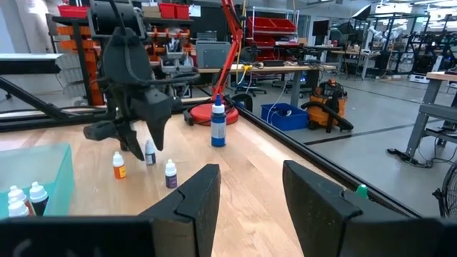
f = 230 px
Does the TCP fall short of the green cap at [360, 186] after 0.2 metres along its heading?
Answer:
No
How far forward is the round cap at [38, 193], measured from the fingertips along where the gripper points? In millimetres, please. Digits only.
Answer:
161
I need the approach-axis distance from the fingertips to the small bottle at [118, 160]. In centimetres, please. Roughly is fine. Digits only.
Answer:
26
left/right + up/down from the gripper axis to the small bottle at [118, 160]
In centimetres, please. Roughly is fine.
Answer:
left: 20; down: 14
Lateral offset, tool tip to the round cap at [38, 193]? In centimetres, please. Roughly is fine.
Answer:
left: 27
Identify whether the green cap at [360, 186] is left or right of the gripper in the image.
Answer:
right
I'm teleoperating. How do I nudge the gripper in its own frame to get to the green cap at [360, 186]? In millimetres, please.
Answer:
right: 105; down: 62; forward: 76
